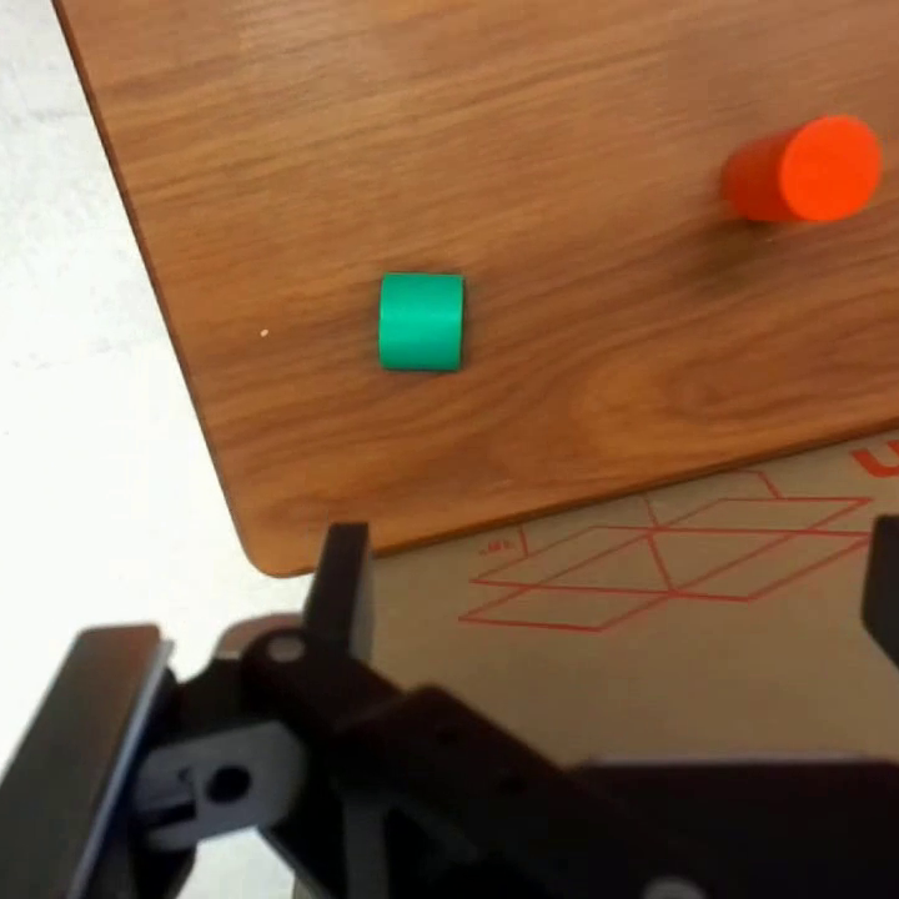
**Question:** To widen the gap between the green block seen at (421, 297) and the orange cylinder seen at (803, 172) by moving only the green block seen at (421, 297), should it be shoved right or left in the image?
**Answer:** left

**Question:** Someone behind the camera is looking at the orange cylinder seen at (803, 172). Which way should they turn their head to see the green block seen at (421, 297), right or left?
**Answer:** left

